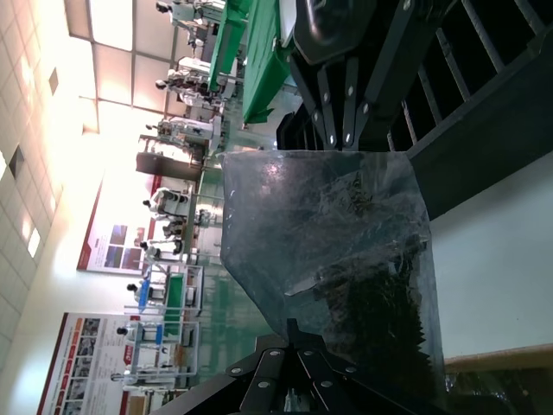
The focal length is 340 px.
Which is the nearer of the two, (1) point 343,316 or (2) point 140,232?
(1) point 343,316

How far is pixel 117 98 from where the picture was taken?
7751 mm

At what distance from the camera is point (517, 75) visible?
0.820 ft

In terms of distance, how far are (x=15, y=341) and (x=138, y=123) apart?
5124mm

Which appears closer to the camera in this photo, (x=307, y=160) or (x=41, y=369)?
(x=307, y=160)

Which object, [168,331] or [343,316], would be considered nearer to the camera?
[343,316]

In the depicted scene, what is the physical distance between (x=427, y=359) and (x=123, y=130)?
9086 mm

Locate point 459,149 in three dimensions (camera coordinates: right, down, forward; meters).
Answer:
(0.183, -0.056, 0.332)

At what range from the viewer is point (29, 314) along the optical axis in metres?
6.458

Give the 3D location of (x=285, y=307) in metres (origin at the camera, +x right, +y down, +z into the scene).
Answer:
(0.006, 0.053, 0.177)

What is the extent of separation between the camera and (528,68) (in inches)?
9.57

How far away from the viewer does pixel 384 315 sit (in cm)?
18.9

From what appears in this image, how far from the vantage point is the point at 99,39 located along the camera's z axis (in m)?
6.630

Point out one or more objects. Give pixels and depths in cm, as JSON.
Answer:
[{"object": "bag", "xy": [332, 277], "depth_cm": 18.3}]

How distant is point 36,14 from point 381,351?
23.897 feet

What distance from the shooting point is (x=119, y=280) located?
7.297 m

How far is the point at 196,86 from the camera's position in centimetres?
596.7

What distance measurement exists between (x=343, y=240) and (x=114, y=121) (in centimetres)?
903.4
